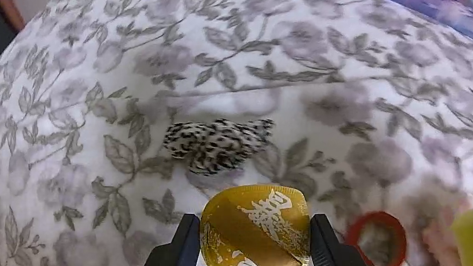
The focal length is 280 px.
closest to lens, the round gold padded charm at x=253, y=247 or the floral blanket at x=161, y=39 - The round gold padded charm.
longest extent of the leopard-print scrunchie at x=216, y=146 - 8.3 centimetres.
